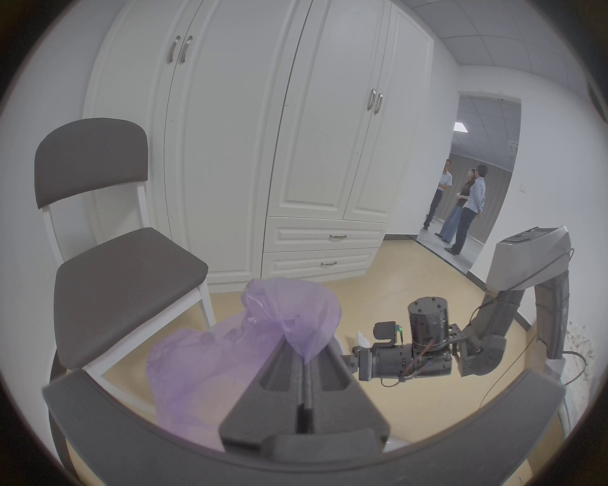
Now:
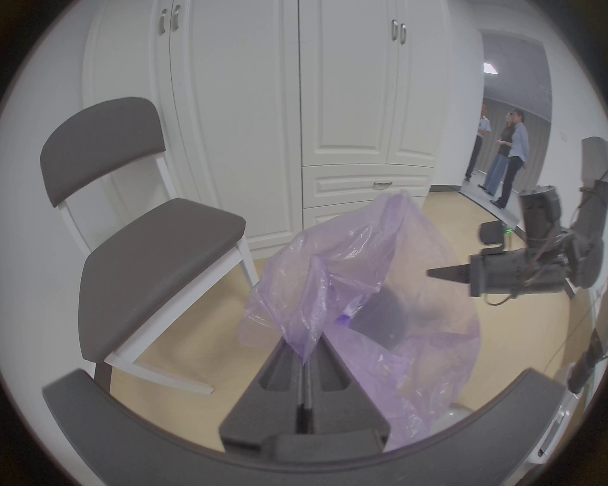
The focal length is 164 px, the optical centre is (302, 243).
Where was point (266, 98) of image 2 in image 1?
[244, 153]
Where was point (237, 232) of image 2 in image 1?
[200, 277]
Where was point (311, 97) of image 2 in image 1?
[283, 157]
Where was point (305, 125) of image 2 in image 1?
[274, 181]
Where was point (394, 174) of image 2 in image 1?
[349, 228]
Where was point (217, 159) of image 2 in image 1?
[192, 199]
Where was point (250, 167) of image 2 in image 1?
[220, 210]
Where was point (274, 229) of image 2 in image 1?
[234, 267]
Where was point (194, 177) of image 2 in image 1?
[168, 210]
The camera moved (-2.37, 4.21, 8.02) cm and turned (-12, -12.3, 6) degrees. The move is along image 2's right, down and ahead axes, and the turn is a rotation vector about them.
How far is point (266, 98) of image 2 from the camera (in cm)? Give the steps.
Same point in image 1: (244, 153)
Lens distortion: too large to triangulate
Estimated depth ~ 40.3 cm
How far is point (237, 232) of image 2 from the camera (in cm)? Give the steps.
Same point in image 1: (200, 277)
Lens distortion: too large to triangulate
Estimated depth ~ 29.5 cm
